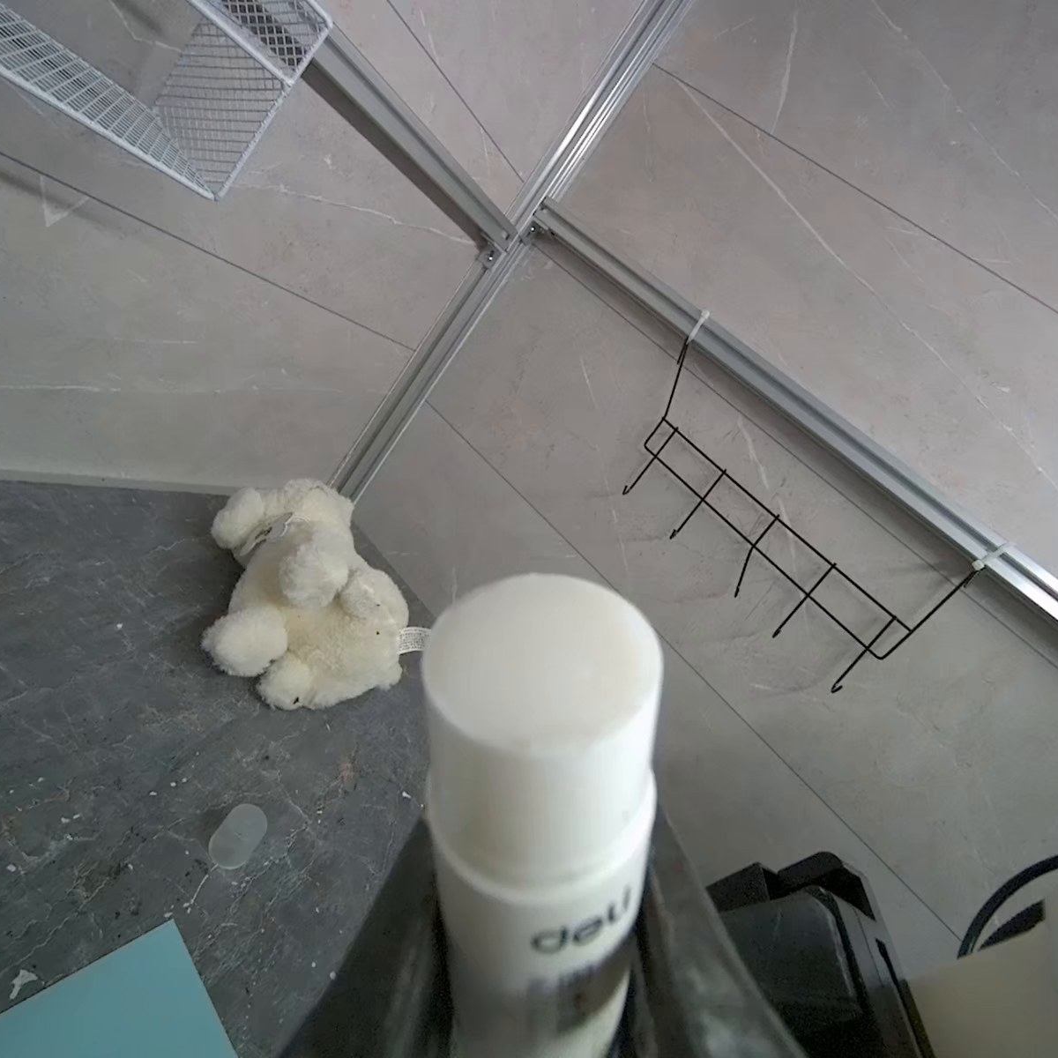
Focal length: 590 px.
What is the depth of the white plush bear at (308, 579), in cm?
53.5
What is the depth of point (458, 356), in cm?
84.5
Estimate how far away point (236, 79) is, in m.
0.38
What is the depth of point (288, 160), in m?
0.53
